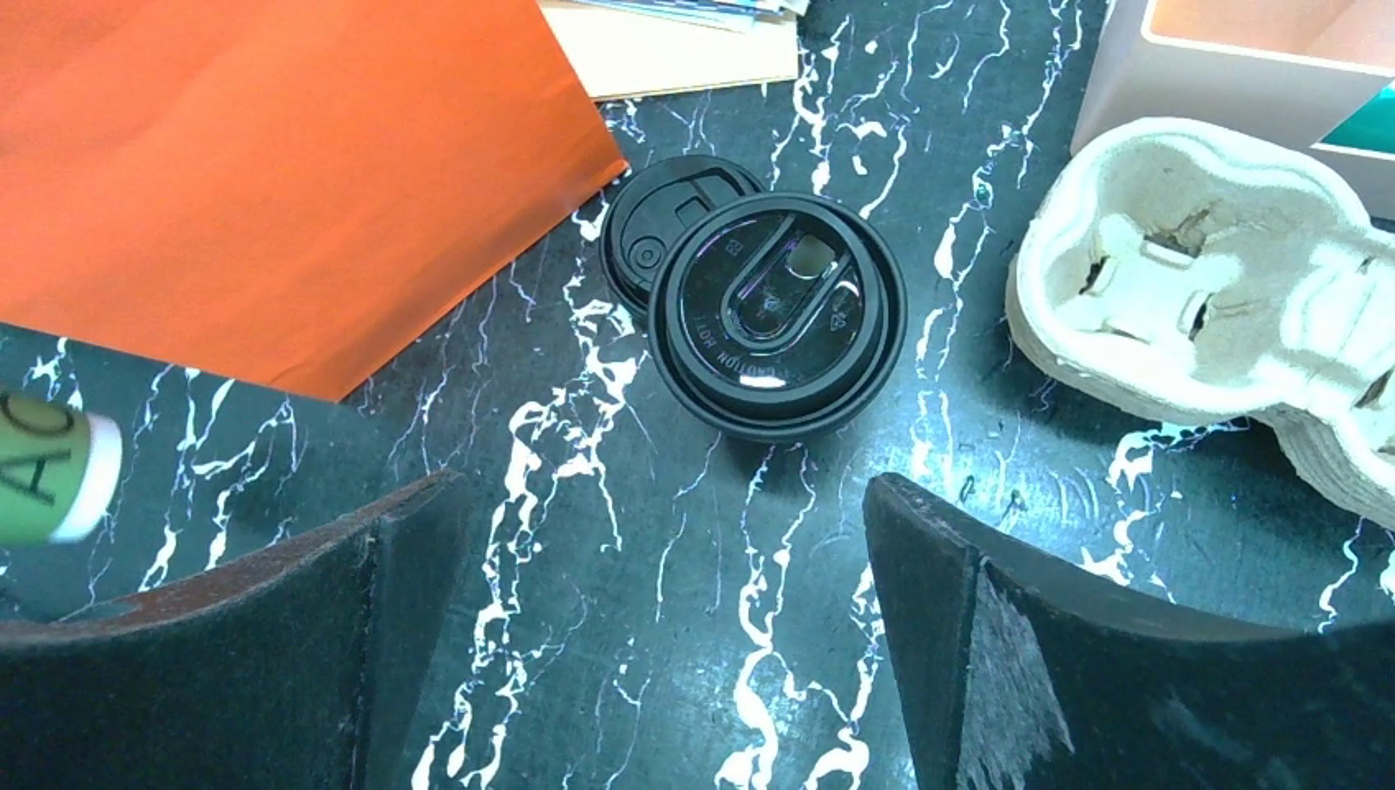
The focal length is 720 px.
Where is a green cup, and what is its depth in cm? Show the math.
Position in the image: (60, 443)
Endpoints: (60, 405), (60, 542)
Apparent span = 542 - 405 = 137 px
Physical span ≈ 6.7 cm
Distance = focal length × physical span / apparent span = 720 × 6.7 / 137 = 35.2 cm
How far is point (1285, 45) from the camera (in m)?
0.32
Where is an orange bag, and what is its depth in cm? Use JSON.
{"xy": [288, 163], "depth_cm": 25.1}
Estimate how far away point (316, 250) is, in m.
0.29
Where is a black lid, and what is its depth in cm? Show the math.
Position in the image: (777, 300)
Endpoints: (650, 316), (903, 316)
Apparent span = 903 - 650 = 253 px
Physical span ≈ 8.7 cm
Distance = focal length × physical span / apparent span = 720 × 8.7 / 253 = 24.8 cm
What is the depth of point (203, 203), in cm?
24.4
